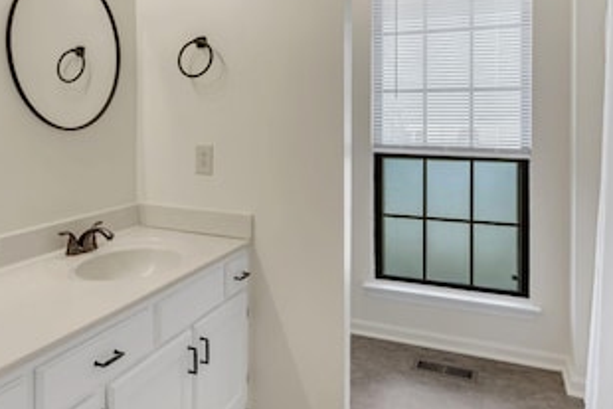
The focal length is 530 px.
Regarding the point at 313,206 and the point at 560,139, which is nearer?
the point at 313,206

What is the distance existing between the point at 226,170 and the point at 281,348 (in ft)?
2.50

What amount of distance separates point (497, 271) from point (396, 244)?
55 centimetres

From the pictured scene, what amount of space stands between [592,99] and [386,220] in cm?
125

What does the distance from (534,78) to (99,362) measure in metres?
2.63

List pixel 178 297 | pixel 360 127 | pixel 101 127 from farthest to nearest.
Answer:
1. pixel 360 127
2. pixel 101 127
3. pixel 178 297

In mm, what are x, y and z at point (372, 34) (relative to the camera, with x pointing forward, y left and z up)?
(3187, -372, 1024)

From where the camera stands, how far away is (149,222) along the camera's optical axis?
234 cm

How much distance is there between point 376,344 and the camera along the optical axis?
336cm

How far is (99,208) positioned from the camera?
210 centimetres

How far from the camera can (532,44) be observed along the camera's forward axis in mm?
2994

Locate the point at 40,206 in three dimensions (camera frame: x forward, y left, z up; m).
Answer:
(1.78, 0.97, -0.01)

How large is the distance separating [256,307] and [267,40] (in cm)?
111

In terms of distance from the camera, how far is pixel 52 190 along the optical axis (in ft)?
6.00

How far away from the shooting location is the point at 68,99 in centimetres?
186

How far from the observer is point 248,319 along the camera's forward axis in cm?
227

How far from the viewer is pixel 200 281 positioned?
1840 millimetres

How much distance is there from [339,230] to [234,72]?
2.52ft

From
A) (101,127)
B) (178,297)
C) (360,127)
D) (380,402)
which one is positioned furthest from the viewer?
(360,127)

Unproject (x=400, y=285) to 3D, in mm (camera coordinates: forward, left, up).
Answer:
(3446, -516, -463)

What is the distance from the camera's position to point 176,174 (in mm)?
2285

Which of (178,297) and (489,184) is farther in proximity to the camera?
(489,184)

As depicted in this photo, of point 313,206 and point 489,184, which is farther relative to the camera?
point 489,184
